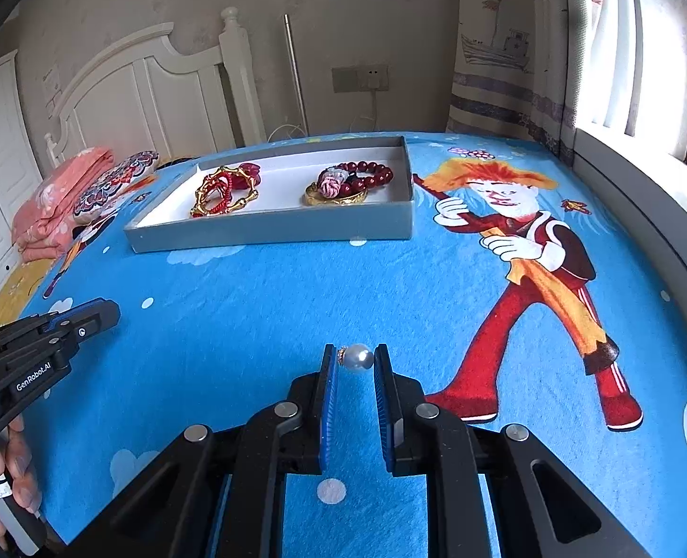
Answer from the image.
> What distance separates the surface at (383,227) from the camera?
Somewhere near 0.210m.
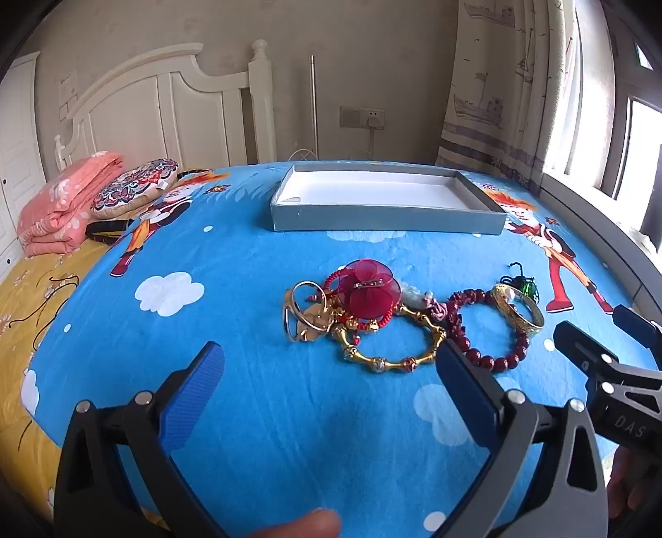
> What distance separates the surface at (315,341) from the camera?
Somewhere near 0.174m.
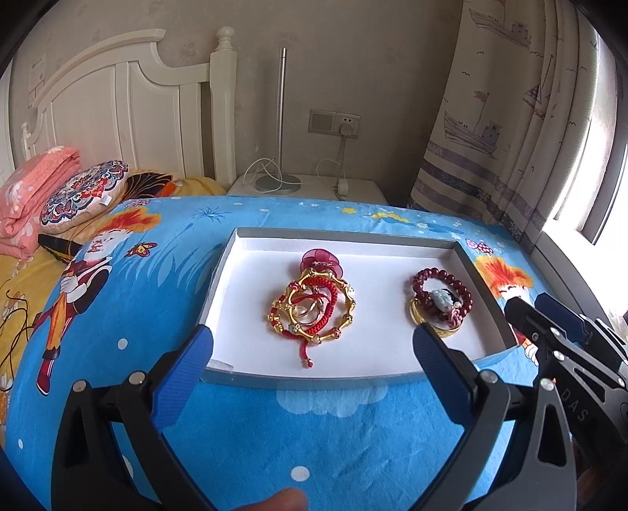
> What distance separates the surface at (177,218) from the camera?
Somewhere near 0.316m.
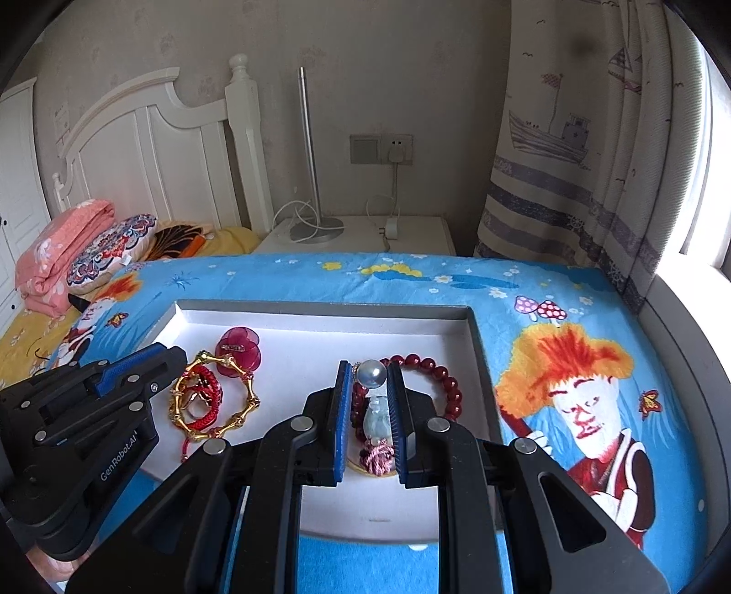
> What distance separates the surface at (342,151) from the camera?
Somewhere near 0.722m.
